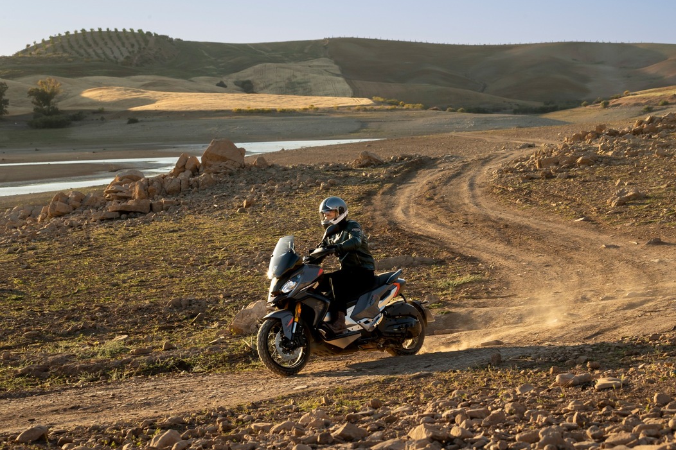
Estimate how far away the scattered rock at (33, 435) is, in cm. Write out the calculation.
Endpoints: (15, 439), (48, 429)
Actual size ≈ 26.7 cm
Size in pixels = √((48 − 15)² + (439 − 429)²) = 34 px
Focal length ≈ 780 px
Depth = focal length × actual size / size in pixels = 780 × 26.7 / 34 = 612.5 cm
